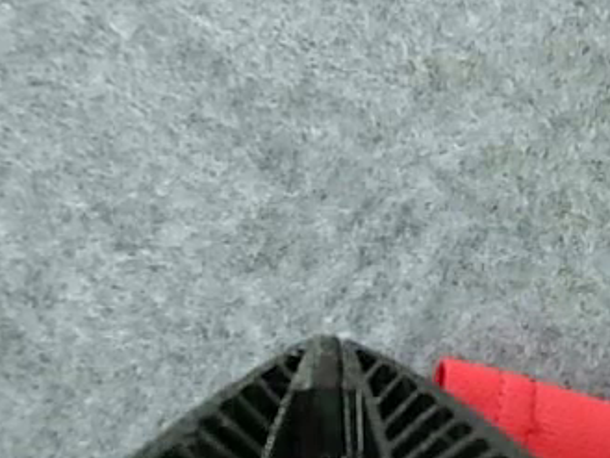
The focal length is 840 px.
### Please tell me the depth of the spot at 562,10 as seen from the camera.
18 centimetres.

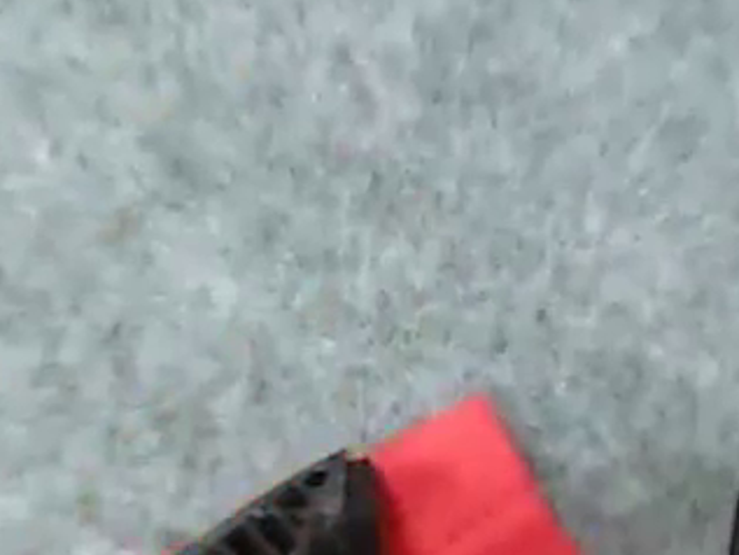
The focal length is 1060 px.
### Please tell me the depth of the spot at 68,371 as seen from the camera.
15 centimetres.

